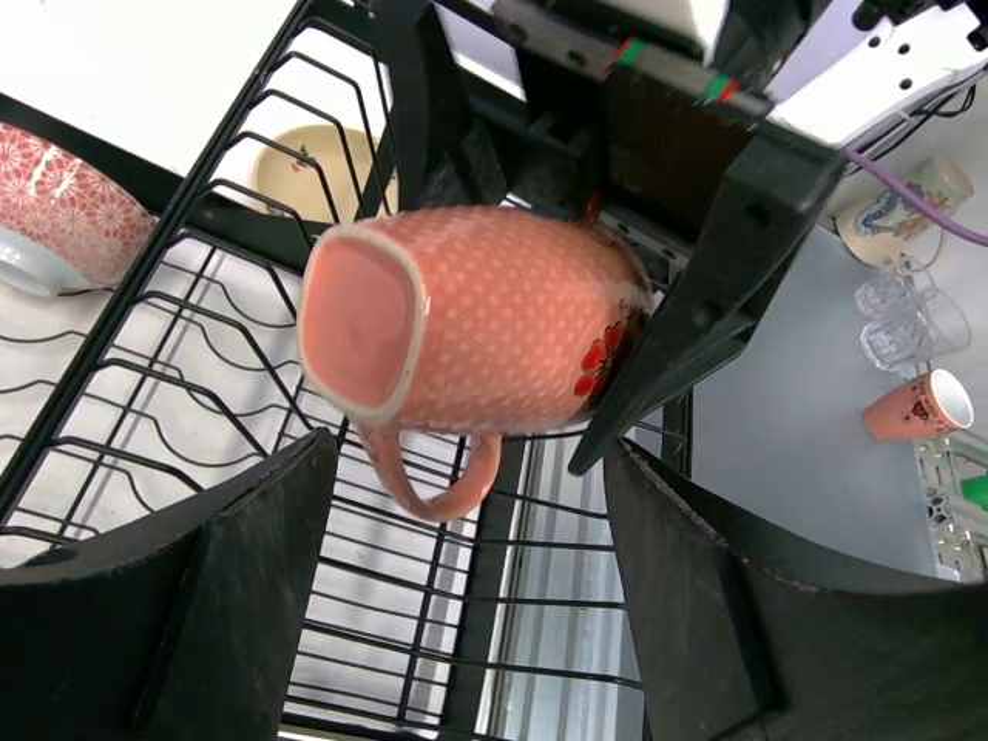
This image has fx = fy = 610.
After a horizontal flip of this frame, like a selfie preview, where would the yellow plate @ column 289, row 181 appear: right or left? right
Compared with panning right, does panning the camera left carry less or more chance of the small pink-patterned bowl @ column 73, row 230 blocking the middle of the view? more
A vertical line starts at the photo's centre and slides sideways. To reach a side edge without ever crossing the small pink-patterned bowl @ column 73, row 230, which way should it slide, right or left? right
